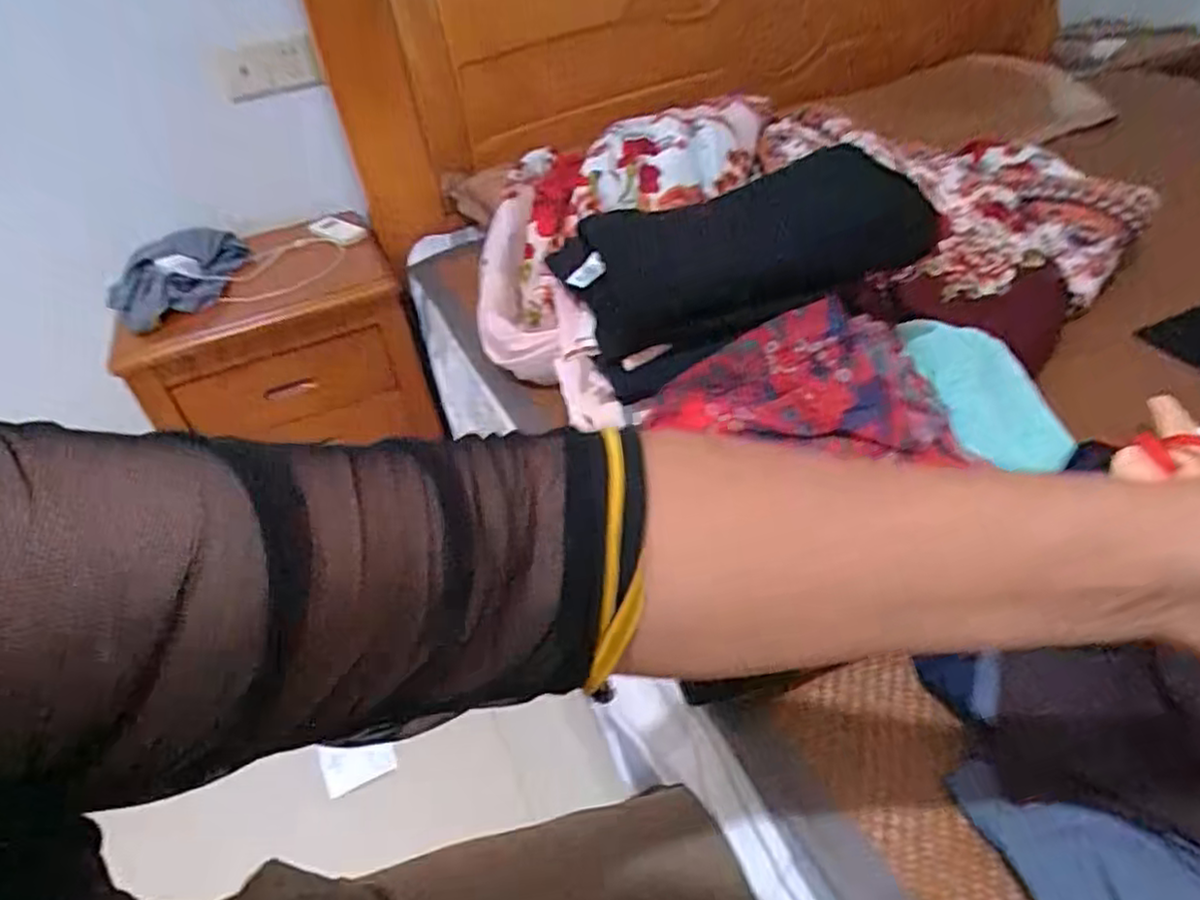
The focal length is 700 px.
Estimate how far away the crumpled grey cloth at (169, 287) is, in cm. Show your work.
Opposite edges: (108, 307), (246, 243)
True span ≈ 30.5 cm
Span in the image = √((246 − 108)² + (307 − 243)²) = 152 px
Depth = focal length × true span ÷ span in the image = 700 × 30.5 ÷ 152 = 140.5 cm
